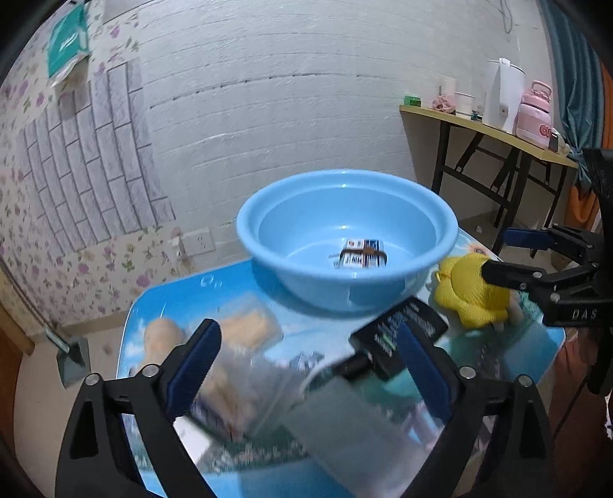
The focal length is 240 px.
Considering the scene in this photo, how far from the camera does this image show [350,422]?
0.136 metres

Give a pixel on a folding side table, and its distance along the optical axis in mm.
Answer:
[485, 130], 433 mm

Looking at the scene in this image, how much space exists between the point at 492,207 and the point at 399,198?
5.343 feet

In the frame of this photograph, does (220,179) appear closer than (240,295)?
No

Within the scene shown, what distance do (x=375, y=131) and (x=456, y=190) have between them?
2.261 feet

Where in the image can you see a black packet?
(415, 318)

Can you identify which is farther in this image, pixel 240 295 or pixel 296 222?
pixel 296 222

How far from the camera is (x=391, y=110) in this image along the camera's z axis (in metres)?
0.730

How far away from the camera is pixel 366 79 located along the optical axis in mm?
631

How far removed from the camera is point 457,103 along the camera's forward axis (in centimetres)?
50.5

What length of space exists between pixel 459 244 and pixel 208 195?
2.380 ft

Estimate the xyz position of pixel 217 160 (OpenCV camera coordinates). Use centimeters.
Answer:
(-28.6, -30.4, 66.3)

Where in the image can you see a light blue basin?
(347, 234)

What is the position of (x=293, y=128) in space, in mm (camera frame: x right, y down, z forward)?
(-47, -413, 682)

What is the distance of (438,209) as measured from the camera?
0.845 feet

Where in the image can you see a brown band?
(367, 251)

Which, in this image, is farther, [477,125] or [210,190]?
[210,190]

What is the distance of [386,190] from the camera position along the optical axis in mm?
339

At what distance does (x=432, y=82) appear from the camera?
68.1cm

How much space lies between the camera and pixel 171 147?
1.899 feet

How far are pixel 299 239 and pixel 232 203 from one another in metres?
0.507
